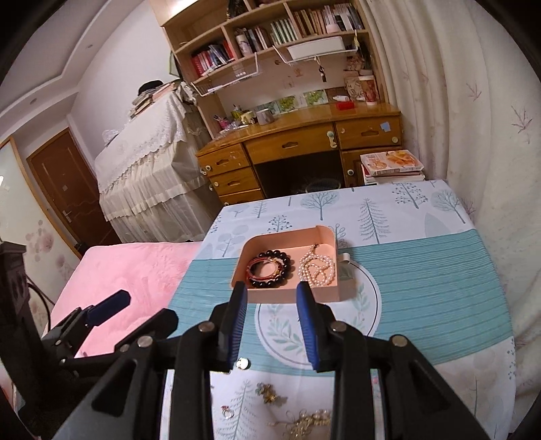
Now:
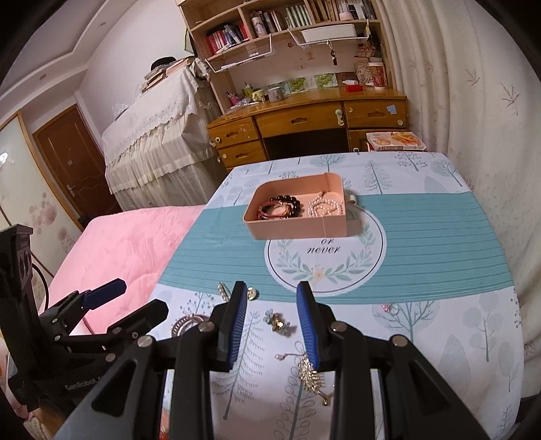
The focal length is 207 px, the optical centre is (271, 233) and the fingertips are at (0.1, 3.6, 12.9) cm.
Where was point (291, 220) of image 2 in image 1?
[280, 290]
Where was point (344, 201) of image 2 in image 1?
[336, 259]
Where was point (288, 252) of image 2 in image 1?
[278, 320]
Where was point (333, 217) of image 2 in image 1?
[325, 287]
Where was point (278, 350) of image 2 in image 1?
[270, 419]
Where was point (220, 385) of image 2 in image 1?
out of view
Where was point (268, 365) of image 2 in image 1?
[261, 429]
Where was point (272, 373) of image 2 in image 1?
[265, 436]
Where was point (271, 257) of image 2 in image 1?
[261, 324]
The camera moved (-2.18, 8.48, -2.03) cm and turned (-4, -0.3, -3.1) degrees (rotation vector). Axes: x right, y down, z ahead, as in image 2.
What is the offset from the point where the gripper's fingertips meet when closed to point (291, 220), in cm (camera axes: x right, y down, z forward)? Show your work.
Same point in image 1: (280, 290)
Lens distortion: small
With the camera's turn undone = (280, 290) rotated by (4, 0.3, 3.1) degrees = (278, 275)
Parallax in y = 275 - 220 = 55 px
Pixels from centre = 275 - 233 = 42 px
Depth = (focal length * move down - pixels from centre * move ahead) / parallax = (207 * 8.48 - 42 * (-2.03)) / 55 = (1755.36 - (-85.26)) / 55 = 1840.62 / 55 = 33.5 cm
Right of the camera = (x - centre x) * depth / focal length = (291 - 271) * 33.5 / 207 = 3.2 cm
Down from the camera = (y - centre y) * depth / focal length = (220 - 233) * 33.5 / 207 = -2.1 cm
From the fingertips = (right, down, depth) - fingertips = (3.2, -2.1, 33.5) - (0.1, 3.6, 12.9) = (3.1, -5.7, 20.6) cm
Between the fingers? no
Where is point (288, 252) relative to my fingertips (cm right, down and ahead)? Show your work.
Same point in image 1: (278, 320)
Lens distortion: too large to triangulate
Depth by eye: about 34.0 cm
Right of the camera = (x - centre x) * depth / focal length = (288 - 271) * 34.0 / 207 = 2.8 cm
Down from the camera = (y - centre y) * depth / focal length = (252 - 233) * 34.0 / 207 = 3.1 cm
From the fingertips = (right, down, depth) - fingertips = (2.8, 3.1, 34.0) - (0.1, 3.6, 12.9) = (2.7, -0.5, 21.1) cm
Between the fingers? no
